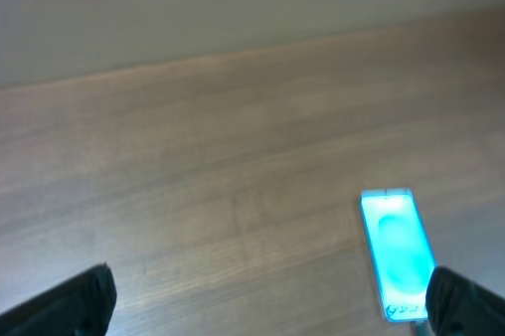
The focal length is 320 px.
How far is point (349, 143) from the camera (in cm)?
45.5
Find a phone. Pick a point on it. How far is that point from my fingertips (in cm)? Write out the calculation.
Where the fingertips would meet: at (272, 282), depth ≈ 9.5 cm
Phone: at (405, 264), depth ≈ 36.2 cm
Ahead = object depth − fingertip depth = 36.2 − 9.5 = 26.7 cm
Right of the fingertips ≈ 14.6 cm
Down from the fingertips ≈ 7.5 cm
Distance = √(ahead² + right² + down²) = √(26.7² + 14.6² + 7.5²) = 31.3 cm
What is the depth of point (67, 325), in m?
0.073
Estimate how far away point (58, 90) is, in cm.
47.7
